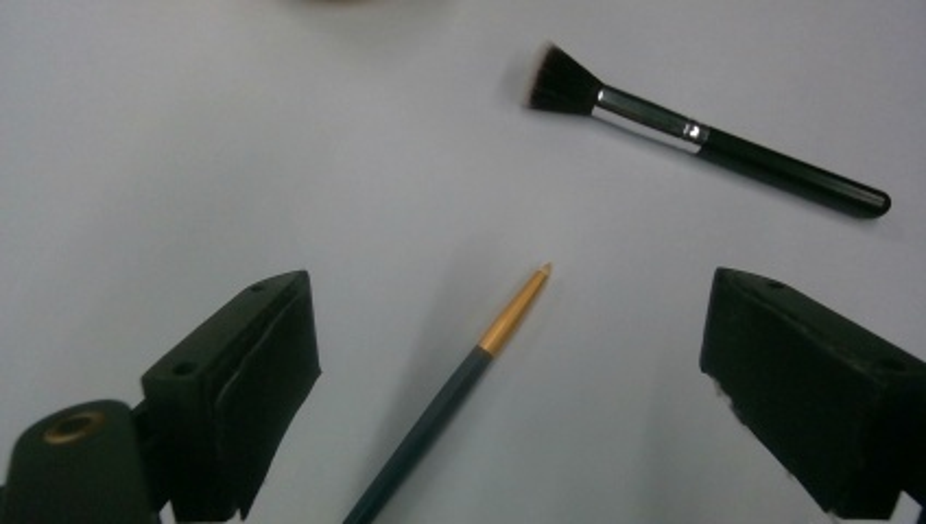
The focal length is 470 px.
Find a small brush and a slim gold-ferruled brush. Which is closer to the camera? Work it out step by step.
Small brush: pixel (571, 92), depth ~ 18.9 cm
Slim gold-ferruled brush: pixel (444, 405), depth ~ 15.5 cm
Comparison: 15.5 < 18.9
Answer: slim gold-ferruled brush
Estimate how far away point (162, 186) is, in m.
0.181
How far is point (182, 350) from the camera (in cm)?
6.8
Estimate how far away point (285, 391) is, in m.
0.084
